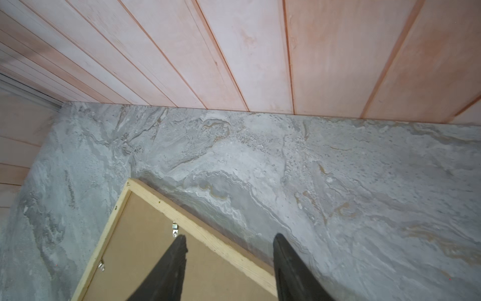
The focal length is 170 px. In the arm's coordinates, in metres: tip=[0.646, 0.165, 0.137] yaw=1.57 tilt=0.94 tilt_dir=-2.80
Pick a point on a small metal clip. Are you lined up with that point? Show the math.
Small metal clip: at (174, 225)
Spot straight below the gripper: (269, 232)
Gap right in the image ~ -0.129 m
Gap up in the image ~ 0.008 m
Image right, in the arm's axes = (cos(yaw), sin(yaw)) = (cos(1.57), sin(1.57)) = (0.001, 1.000)
Image up, in the arm's axes = (-sin(yaw), cos(yaw)) = (-1.000, 0.001)
Move = gap right * image right + gap up * image up = -0.129 * (0.001, 1.000) + 0.008 * (-1.000, 0.001) = (-0.008, -0.129) m
Goal = tip + move = (0.646, 0.165) + (-0.008, -0.129) = (0.638, 0.036) m
Length of the move = sqrt((-0.008)**2 + (-0.129)**2) = 0.129 m
Lined up (within 0.02 m)? 0.129 >= 0.02, so no
